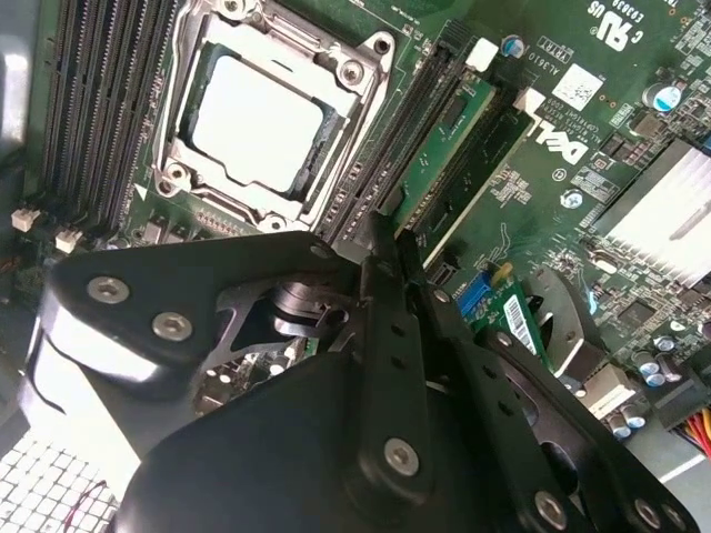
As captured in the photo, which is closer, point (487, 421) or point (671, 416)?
point (487, 421)

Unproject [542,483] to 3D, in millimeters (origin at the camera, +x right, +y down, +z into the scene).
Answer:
(31, 36, 71)

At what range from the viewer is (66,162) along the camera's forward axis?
192mm

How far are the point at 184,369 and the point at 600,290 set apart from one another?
0.18m

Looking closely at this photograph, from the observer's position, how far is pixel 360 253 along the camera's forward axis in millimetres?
138

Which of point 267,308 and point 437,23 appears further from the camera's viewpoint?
point 437,23

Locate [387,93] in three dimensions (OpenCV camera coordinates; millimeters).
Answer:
(12, -62, 162)

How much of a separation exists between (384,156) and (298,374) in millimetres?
113

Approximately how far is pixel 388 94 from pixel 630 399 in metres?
0.19

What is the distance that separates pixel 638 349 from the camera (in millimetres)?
206

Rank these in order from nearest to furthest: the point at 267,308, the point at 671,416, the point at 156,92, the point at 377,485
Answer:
the point at 377,485 < the point at 267,308 < the point at 156,92 < the point at 671,416

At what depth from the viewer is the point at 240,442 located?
6.4cm

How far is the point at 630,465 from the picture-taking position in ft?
0.30

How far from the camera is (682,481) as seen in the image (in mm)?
200

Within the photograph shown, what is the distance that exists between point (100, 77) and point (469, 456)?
0.19 meters

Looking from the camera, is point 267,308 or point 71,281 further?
point 267,308

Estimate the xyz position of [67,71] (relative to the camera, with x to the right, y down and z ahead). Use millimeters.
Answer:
(-113, -75, 171)

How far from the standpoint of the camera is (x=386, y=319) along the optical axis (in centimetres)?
9.7

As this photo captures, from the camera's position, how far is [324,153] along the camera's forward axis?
17.3 centimetres

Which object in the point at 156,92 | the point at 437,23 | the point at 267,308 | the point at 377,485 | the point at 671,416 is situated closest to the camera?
the point at 377,485

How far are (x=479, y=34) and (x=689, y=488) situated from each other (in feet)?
0.71

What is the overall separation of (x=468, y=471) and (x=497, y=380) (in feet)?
0.08

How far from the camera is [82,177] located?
0.20 metres
